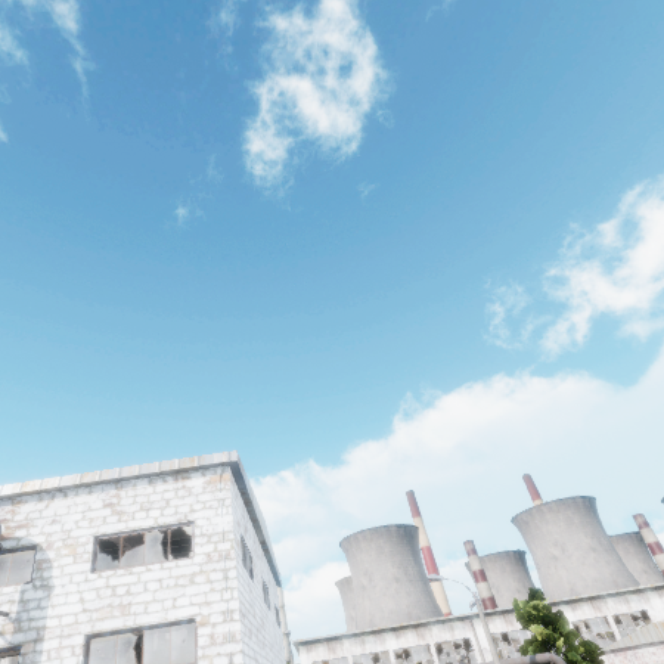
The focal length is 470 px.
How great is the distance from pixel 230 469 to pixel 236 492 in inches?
46.2

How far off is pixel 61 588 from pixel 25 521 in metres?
2.42

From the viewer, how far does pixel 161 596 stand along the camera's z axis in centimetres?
1125

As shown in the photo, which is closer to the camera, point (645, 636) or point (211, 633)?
point (211, 633)

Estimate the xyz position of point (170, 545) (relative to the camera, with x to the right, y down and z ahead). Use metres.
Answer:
(-7.23, 9.64, 19.18)

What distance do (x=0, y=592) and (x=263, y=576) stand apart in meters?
10.9

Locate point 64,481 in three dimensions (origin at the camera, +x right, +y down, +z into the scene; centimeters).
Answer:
(-812, 464, 1294)

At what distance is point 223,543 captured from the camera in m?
12.2

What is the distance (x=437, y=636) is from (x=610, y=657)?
880 inches

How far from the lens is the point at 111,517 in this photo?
495 inches

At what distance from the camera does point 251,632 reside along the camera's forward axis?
504 inches

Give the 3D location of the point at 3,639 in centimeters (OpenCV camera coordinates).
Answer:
(-846, 799, 1039)

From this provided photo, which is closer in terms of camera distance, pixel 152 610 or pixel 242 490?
pixel 152 610

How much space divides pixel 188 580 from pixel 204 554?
78cm

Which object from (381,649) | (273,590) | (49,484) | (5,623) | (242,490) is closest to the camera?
(5,623)

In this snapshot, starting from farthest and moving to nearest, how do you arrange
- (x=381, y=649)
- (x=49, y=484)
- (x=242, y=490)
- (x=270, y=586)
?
1. (x=381, y=649)
2. (x=270, y=586)
3. (x=242, y=490)
4. (x=49, y=484)

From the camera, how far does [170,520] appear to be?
41.3 feet

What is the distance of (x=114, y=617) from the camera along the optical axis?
1087cm

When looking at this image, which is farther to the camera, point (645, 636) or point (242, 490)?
point (645, 636)

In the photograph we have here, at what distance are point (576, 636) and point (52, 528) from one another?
34965mm

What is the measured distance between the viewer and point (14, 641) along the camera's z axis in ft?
34.1

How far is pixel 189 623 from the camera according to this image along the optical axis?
11.0m

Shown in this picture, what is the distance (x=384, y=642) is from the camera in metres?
44.4
